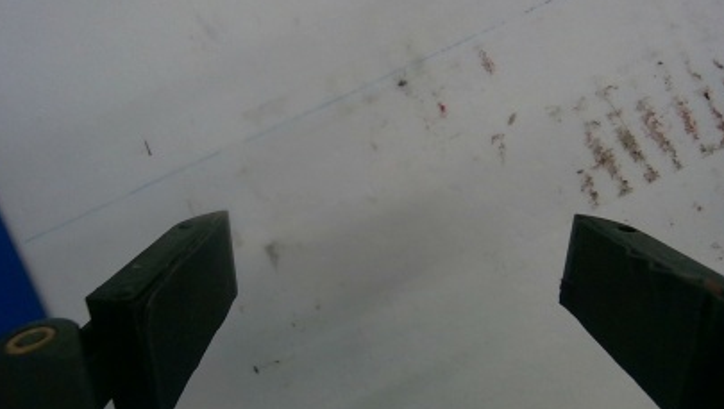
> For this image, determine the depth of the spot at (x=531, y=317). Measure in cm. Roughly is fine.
About 14 centimeters.
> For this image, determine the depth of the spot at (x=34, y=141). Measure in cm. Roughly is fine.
About 14 centimeters.
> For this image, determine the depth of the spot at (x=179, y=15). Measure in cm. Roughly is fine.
About 14 centimeters.
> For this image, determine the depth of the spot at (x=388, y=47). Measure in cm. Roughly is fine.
About 14 centimeters.
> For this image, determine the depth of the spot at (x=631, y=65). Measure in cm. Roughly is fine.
About 14 centimeters.
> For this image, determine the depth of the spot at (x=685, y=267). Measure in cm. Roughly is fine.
About 7 centimeters.
